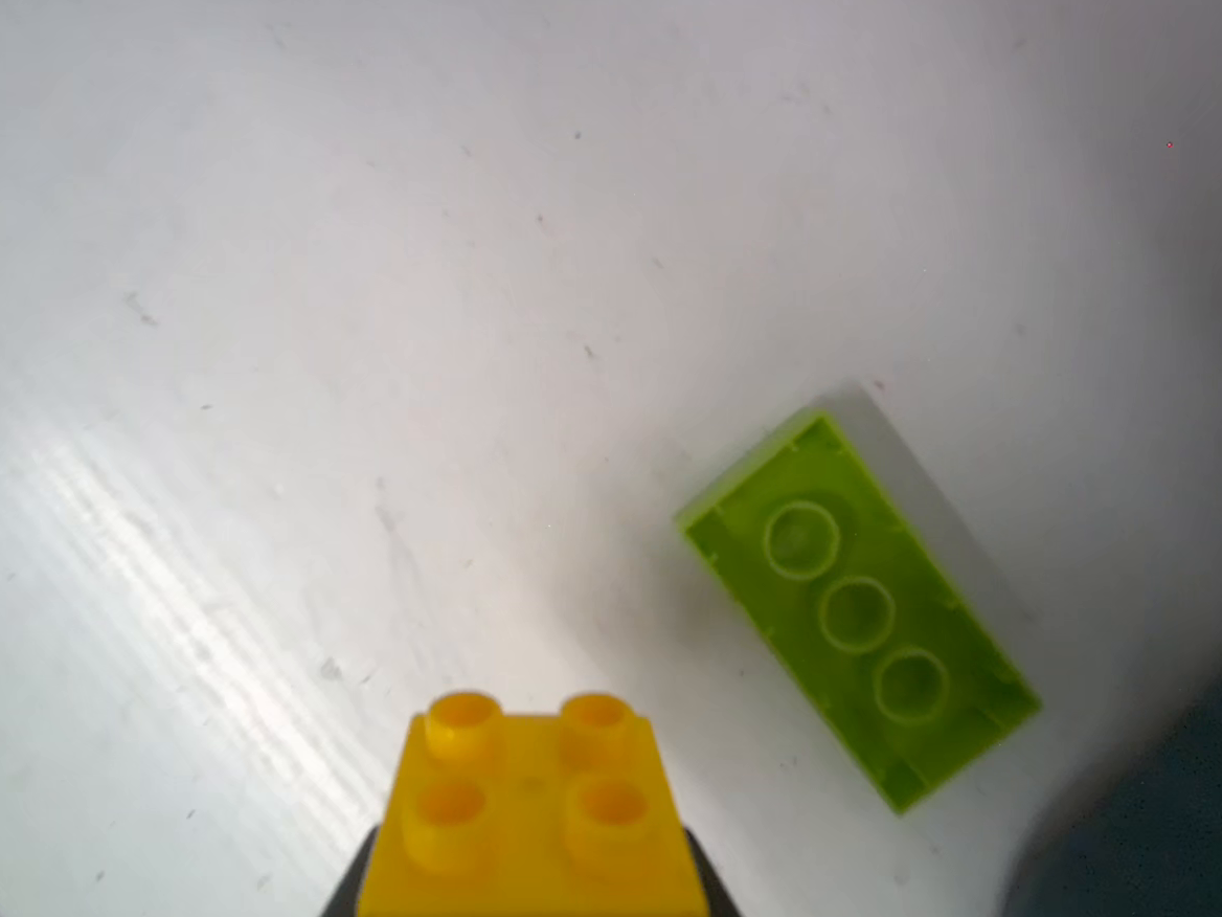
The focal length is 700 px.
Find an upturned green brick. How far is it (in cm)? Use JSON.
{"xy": [856, 609], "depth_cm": 12.6}
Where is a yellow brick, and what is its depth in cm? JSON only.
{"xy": [532, 881], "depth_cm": 6.5}
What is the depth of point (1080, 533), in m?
0.133
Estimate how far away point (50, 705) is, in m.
0.146
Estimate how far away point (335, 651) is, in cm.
14.2
